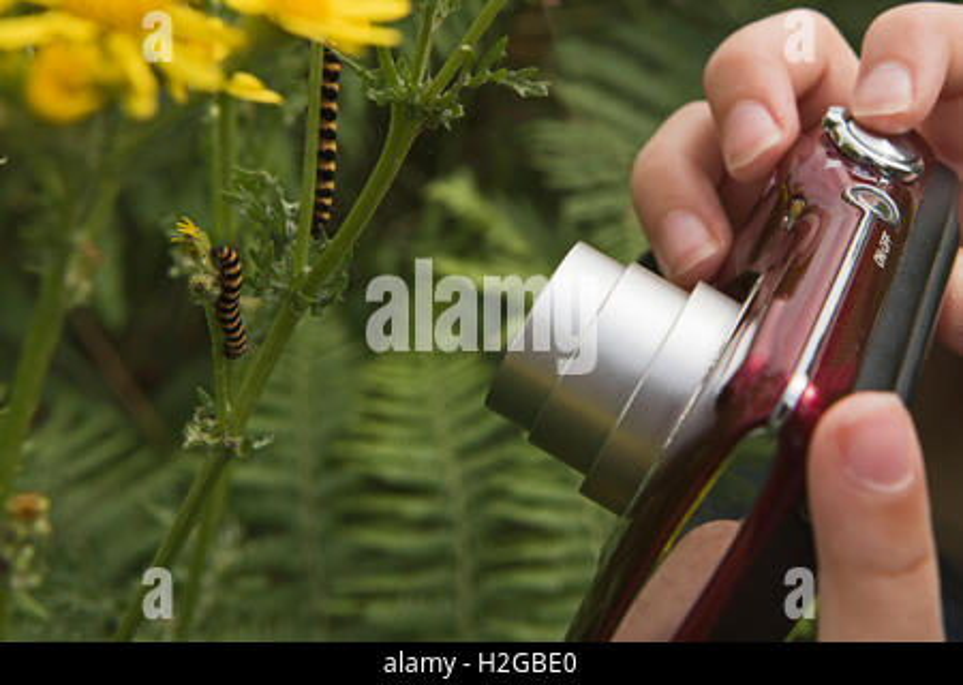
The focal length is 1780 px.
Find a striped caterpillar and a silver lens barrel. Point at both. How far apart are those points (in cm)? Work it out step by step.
Striped caterpillar: at (326, 144), depth ~ 25.7 cm
Silver lens barrel: at (610, 367), depth ~ 25.7 cm
Gap across the image ~ 5.2 cm
Depth gap = 25.7 - 25.7 = 0.0 cm
Total distance = sqrt(gap across the image**2 + depth gap**2) = sqrt(5.2**2 + 0.0**2) = 5.2 cm
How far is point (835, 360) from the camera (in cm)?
23.9
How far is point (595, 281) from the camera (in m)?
0.26
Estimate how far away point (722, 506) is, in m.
0.24
